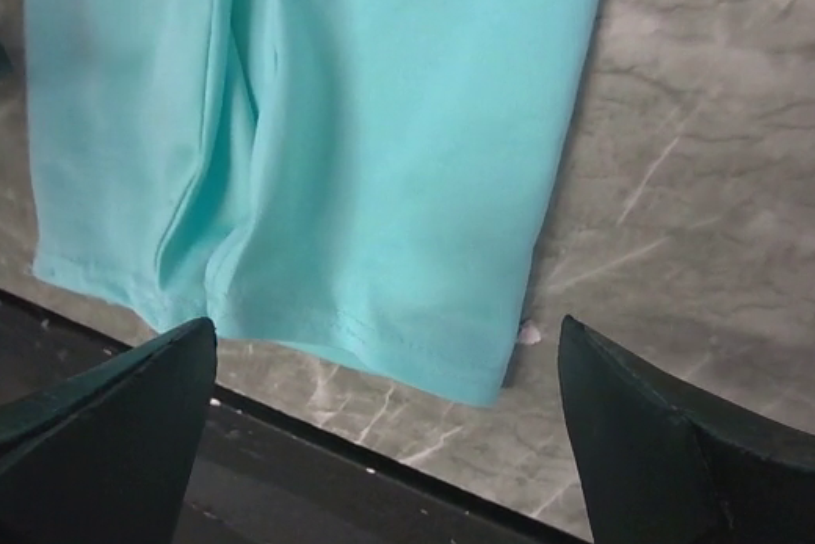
The lateral correction needed for the cloth @ 301,99 is to the left.
Depth-wise, along the approach, the cloth @ 301,99 lies in front of the fingers by 9.1cm.
